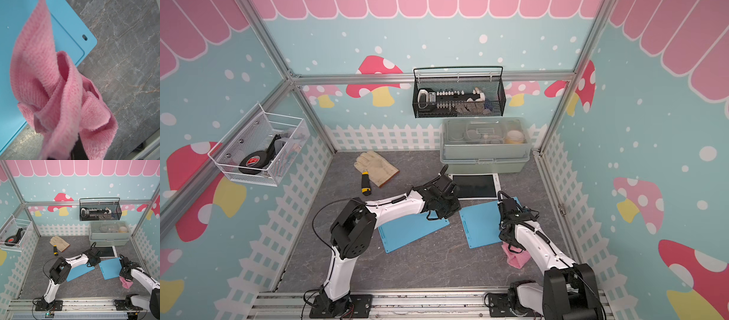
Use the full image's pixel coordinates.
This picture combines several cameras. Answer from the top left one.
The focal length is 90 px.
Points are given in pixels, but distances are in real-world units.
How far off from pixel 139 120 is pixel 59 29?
20.0 centimetres

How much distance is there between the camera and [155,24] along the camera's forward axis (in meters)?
0.164

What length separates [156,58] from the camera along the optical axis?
6.83 inches

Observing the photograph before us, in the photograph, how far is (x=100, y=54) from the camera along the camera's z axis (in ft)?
0.468

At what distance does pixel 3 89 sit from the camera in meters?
0.105

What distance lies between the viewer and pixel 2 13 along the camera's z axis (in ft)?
0.312

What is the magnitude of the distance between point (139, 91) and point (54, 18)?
17.6cm

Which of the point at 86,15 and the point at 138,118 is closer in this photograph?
the point at 86,15

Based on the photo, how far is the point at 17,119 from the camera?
0.116 m

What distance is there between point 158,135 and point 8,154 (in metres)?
0.266

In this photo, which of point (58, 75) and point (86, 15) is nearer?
point (58, 75)

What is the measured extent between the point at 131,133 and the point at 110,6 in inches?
7.90

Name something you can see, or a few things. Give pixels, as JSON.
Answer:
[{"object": "pink cloth", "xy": [51, 83]}]

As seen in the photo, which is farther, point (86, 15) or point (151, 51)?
point (151, 51)

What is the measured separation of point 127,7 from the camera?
146mm

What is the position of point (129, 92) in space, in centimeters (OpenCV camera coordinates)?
(8.2, 1.9, 16.6)

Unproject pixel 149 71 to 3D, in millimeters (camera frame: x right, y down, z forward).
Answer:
(116, -13, 173)

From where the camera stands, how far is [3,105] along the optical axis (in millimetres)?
107
